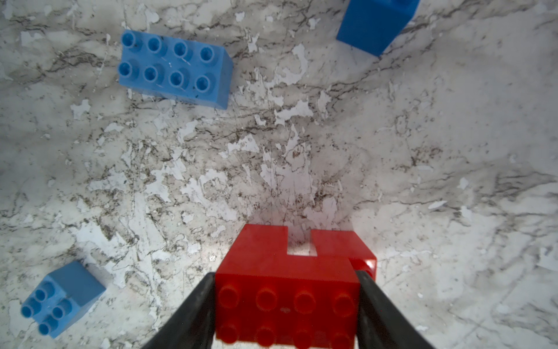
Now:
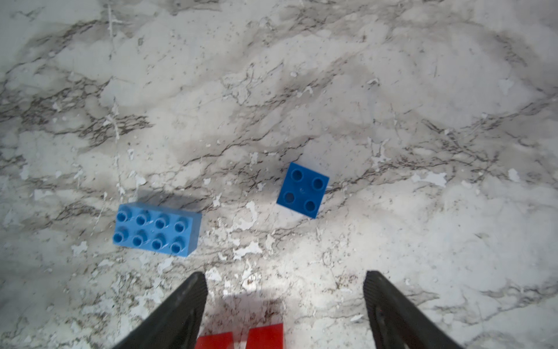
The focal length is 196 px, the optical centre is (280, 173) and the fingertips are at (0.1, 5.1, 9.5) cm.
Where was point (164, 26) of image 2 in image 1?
out of view
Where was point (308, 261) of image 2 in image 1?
[376, 127]
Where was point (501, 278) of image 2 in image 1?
out of view
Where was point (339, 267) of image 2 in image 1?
[417, 136]
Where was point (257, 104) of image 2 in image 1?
out of view
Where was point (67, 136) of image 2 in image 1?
out of view
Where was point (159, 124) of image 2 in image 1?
out of view
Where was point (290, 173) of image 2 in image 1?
out of view
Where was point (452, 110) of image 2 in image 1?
out of view
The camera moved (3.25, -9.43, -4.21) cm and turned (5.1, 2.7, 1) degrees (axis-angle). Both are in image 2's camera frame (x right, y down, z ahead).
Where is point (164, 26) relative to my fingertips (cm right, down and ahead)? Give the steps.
In image 1: out of view, so can't triangulate
Estimated depth ≈ 18.5 cm
Right of the camera ≈ -11.0 cm
Down from the camera ≈ -12.9 cm
Offset = (right, down, depth) − fingertips = (-11.0, -12.9, 18.5) − (0.1, 5.1, 9.5) = (-11.1, -18.0, 9.0) cm
Would the fingertips close on that exact spot? no
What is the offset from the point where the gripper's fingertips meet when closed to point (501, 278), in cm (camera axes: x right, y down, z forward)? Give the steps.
In image 1: out of view, so can't triangulate
Estimated depth ≈ 18.2 cm
Right of the camera ≈ 20.7 cm
Down from the camera ≈ 9.2 cm
Offset = (right, down, depth) − fingertips = (20.7, 9.2, 18.2) − (0.1, 5.1, 9.5) = (20.6, 4.1, 8.7) cm
Would the fingertips close on that exact spot? no
